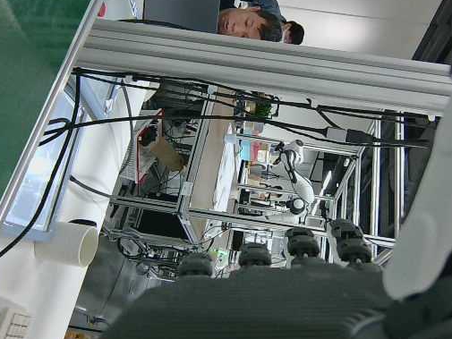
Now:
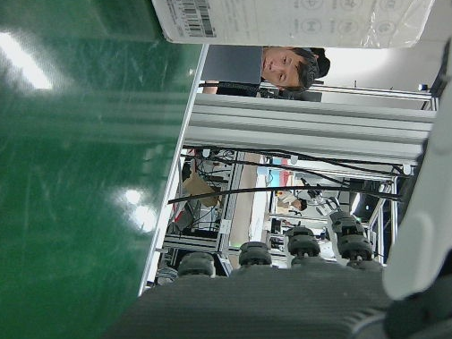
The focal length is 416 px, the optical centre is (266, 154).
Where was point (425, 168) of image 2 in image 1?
on the gripper
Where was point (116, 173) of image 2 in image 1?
out of view
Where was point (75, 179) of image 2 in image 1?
out of view
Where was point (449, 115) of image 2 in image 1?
on the gripper
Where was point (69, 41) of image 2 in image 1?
out of view
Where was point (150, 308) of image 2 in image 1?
on the gripper
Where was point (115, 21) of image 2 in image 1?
out of view
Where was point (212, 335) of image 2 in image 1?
on the gripper
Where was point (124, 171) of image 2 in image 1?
out of view
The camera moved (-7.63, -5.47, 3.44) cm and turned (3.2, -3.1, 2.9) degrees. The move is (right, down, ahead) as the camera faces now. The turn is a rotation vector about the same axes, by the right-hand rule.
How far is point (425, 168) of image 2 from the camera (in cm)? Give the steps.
In image 1: it moves with the camera, so can't triangulate
Estimated depth: about 7.8 cm
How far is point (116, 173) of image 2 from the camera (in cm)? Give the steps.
In image 1: out of view, so can't triangulate
Estimated depth: about 21.6 cm
